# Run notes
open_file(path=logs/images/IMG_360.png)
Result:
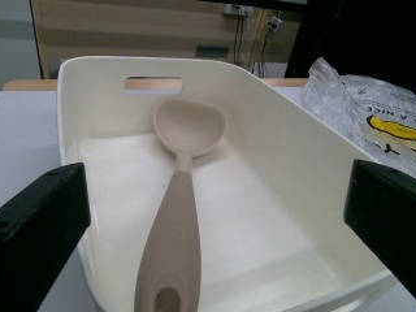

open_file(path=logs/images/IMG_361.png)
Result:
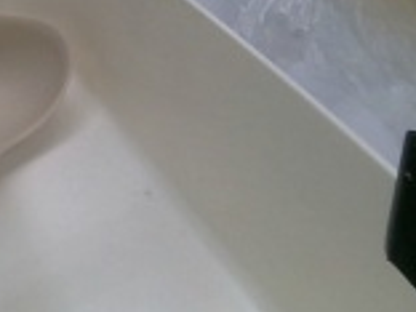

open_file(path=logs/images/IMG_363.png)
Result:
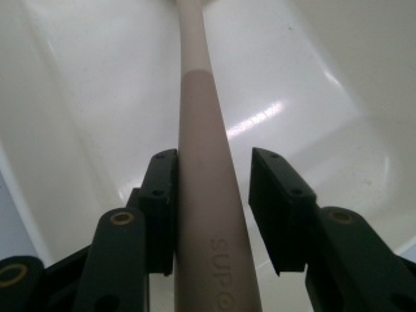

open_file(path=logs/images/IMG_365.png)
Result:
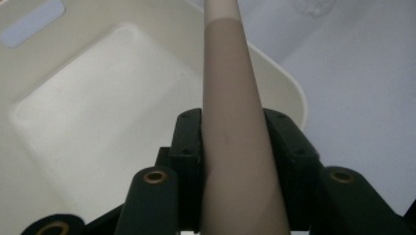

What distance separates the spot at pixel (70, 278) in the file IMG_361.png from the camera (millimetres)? 246 mm
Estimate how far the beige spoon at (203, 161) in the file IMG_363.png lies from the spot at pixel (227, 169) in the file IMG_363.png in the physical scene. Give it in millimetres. 7 mm
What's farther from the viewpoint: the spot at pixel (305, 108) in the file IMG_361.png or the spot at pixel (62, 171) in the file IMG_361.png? the spot at pixel (62, 171) in the file IMG_361.png
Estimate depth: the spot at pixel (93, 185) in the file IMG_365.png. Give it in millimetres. 263 mm
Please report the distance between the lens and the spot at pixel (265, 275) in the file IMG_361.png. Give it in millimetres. 258 mm
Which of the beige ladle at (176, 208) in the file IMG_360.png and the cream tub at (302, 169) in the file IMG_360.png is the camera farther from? the cream tub
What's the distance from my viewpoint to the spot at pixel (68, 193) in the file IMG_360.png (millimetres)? 79 mm
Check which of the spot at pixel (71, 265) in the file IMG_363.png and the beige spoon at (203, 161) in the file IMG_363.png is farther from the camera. the beige spoon at (203, 161) in the file IMG_363.png
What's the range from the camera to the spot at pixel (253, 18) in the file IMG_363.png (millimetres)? 214 mm
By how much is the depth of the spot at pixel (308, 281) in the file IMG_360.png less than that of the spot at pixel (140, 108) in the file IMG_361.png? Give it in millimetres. 69 mm
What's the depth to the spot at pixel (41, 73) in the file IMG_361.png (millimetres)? 293 mm
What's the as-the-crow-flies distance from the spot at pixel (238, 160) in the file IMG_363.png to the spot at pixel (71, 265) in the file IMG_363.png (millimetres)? 134 mm
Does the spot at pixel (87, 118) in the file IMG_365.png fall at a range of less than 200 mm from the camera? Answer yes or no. no
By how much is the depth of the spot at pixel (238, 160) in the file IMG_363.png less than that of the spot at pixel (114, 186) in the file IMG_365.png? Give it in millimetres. 78 mm
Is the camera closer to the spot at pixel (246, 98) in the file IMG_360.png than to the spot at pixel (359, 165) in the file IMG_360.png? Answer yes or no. no
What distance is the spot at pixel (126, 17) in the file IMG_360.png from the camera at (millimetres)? 1294 mm
